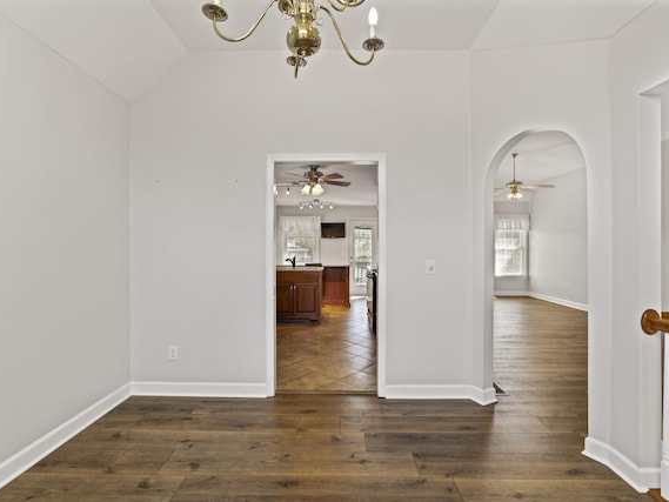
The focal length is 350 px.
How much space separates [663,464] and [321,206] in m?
7.90

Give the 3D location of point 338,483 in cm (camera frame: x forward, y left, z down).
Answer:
(191, -2, 127)

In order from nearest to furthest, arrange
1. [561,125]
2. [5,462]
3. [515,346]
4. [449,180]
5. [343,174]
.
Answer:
1. [5,462]
2. [561,125]
3. [449,180]
4. [515,346]
5. [343,174]

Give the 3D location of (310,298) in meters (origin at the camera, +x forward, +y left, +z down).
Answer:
(6.02, 0.40, 0.81)

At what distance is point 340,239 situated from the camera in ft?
31.8

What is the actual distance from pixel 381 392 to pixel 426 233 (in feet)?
4.64

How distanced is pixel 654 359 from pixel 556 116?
1.62 metres

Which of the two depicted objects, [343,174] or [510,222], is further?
[510,222]

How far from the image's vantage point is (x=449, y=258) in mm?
2980

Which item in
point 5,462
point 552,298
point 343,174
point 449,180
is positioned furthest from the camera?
point 552,298

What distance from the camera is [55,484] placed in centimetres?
195

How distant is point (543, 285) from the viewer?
335 inches

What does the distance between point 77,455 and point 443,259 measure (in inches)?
115

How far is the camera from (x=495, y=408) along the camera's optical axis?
2794mm

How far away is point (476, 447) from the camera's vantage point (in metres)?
2.25

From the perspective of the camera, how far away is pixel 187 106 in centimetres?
305

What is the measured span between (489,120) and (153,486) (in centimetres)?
335

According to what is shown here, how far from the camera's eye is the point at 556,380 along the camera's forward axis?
337 centimetres

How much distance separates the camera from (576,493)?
6.04 feet

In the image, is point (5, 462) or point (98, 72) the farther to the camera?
point (98, 72)

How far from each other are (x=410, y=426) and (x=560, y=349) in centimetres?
293

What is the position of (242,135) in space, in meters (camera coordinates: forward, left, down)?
(3.04, 0.79, -1.00)

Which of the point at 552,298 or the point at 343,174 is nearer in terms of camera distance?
the point at 343,174
